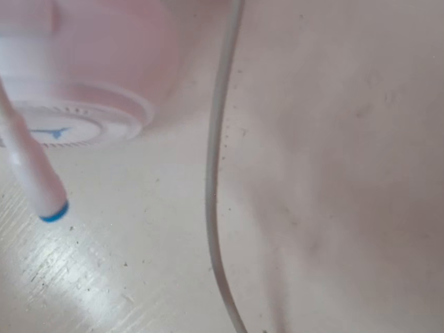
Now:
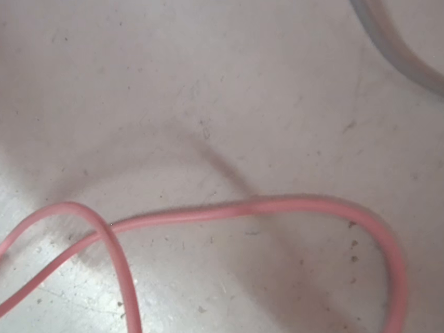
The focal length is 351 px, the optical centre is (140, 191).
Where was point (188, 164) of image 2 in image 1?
out of view
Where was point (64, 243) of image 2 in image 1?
out of view
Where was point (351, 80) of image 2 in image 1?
out of view
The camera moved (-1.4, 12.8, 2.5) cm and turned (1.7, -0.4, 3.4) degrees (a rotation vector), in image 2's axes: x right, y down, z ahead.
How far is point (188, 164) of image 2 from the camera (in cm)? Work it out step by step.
In image 1: out of view, so can't triangulate
Depth by eye: about 14.8 cm
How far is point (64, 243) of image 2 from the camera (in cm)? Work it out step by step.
In image 1: out of view, so can't triangulate
Depth by eye: about 17.1 cm
